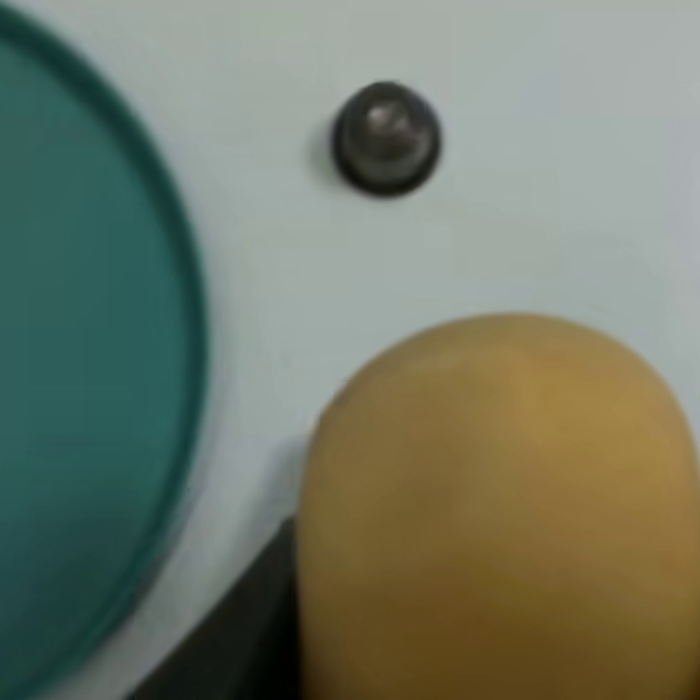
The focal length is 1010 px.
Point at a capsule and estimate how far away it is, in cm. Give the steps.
Pixel: (387, 138)
Edges: (346, 180), (425, 102)
Size in the image = sqrt((425 - 346)**2 + (180 - 102)**2) = 111 px
Physical size ~ 3.6 cm
Depth = focal length * physical size / size in the image = 1010 * 3.6 / 111 = 32.8 cm
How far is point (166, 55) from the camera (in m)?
0.330
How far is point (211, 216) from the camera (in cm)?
32.4
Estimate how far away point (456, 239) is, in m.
0.329
